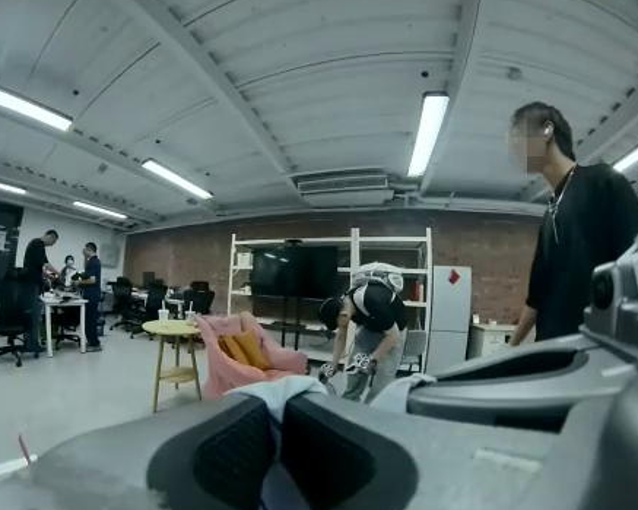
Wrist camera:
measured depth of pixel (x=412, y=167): 227 centimeters
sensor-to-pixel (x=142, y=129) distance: 180 centimeters
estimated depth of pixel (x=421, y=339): 211 centimeters
